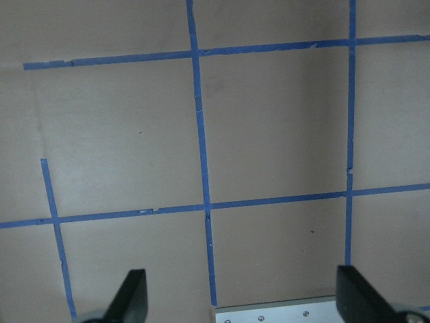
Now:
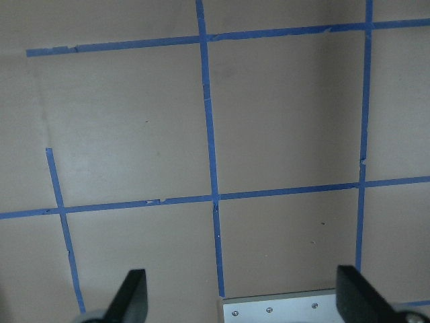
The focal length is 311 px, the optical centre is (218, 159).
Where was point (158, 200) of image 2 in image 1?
[152, 209]
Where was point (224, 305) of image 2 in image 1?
[217, 314]
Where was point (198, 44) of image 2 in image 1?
[190, 59]
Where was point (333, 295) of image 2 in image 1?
[323, 303]
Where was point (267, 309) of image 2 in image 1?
[259, 318]
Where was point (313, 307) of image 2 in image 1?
[304, 315]
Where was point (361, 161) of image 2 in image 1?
[348, 171]
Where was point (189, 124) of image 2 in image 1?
[182, 135]
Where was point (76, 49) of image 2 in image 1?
[72, 63]
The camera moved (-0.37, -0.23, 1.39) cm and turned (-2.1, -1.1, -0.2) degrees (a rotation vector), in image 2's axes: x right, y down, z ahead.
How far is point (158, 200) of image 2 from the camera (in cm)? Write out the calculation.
In image 1: (152, 209)
Lens distortion: small
With the camera's turn undone = (152, 209) rotated by (2.1, 1.1, 0.2) degrees = (158, 197)
Shift in y = 197 - 200 = -3 px, too small to triangulate
Depth: about 49.8 cm
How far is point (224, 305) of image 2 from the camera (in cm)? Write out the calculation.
In image 1: (217, 314)
Lens distortion: small
With the camera's turn undone = (217, 314) rotated by (2.1, 1.1, 0.2) degrees = (222, 300)
Shift in y = 300 - 305 = -5 px, too small to triangulate
Depth: about 54.4 cm
